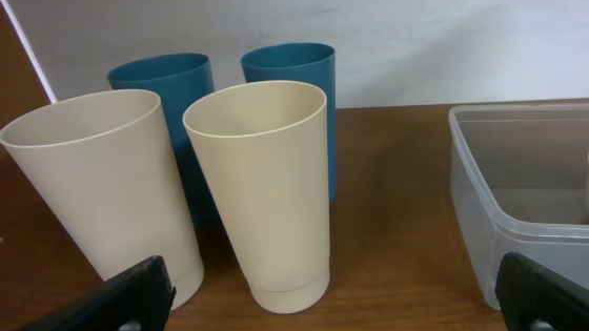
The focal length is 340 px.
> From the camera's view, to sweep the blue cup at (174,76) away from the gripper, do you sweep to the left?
yes
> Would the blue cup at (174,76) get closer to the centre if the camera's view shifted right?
no
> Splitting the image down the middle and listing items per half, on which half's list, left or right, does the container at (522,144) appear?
right
